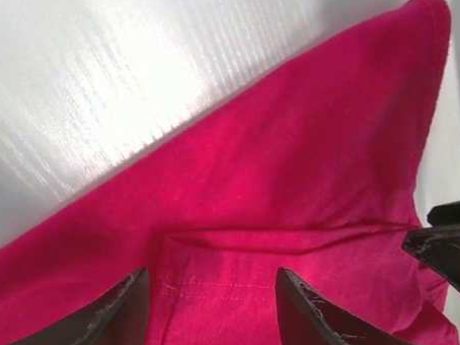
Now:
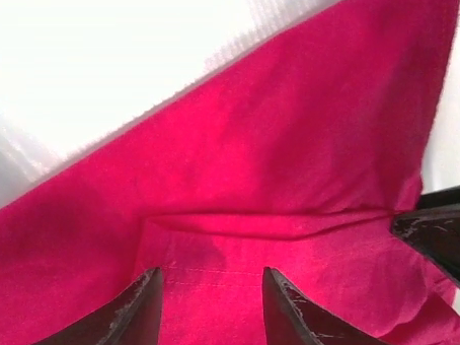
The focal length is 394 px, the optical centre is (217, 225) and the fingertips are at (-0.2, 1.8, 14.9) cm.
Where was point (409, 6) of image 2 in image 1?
[403, 37]
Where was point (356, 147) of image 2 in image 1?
[357, 166]
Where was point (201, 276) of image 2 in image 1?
[216, 290]
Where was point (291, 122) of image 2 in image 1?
[298, 143]
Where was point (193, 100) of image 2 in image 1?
[209, 124]
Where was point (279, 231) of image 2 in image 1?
[287, 246]
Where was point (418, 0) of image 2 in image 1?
[412, 32]
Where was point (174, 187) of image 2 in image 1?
[191, 205]
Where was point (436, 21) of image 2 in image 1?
[428, 51]
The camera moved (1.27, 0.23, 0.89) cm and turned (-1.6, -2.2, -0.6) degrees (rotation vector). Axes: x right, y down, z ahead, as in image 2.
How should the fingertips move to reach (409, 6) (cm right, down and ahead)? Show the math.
Same point in image 1: (403, 37)
Lens distortion: small
Corrected for the turn = (403, 37) rotated by (1.6, 2.2, 0.6) degrees = (427, 22)
Disparity in x = 427 − 409 = 18 px
Pixels from centre = 427 − 217 = 210 px
Depth = (focal length × move right − pixels from centre × move ahead) / disparity = (394 × 1.27 − 210 × 0.89) / 18 = (500.38 − 186.9) / 18 = 313.48 / 18 = 17.4 cm
Right of the camera ≈ 8.6 cm
Down from the camera ≈ -9.8 cm
Offset = (right, down, depth) − fingertips = (8.6, -9.8, 17.4) − (-0.2, 1.8, 14.9) = (8.8, -11.6, 2.5) cm
Between the fingers? no
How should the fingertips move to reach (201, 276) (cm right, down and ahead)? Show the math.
Same point in image 1: (216, 290)
Lens distortion: small
Corrected for the turn = (216, 290) rotated by (1.6, 2.2, 0.6) degrees = (230, 279)
Disparity in x = 230 − 201 = 29 px
Pixels from centre = 230 − 217 = 13 px
Depth = (focal length × move right − pixels from centre × move ahead) / disparity = (394 × 1.27 − 13 × 0.89) / 29 = (500.38 − 11.57) / 29 = 488.81 / 29 = 16.9 cm
Right of the camera = (x − centre x) × depth / focal length = (201 − 217) × 16.9 / 394 = -0.7 cm
Down from the camera = (y − centre y) × depth / focal length = (276 − 225) × 16.9 / 394 = 2.2 cm
Offset = (right, down, depth) − fingertips = (-0.7, 2.2, 16.9) − (-0.2, 1.8, 14.9) = (-0.5, 0.4, 2.0) cm
Between the fingers? maybe
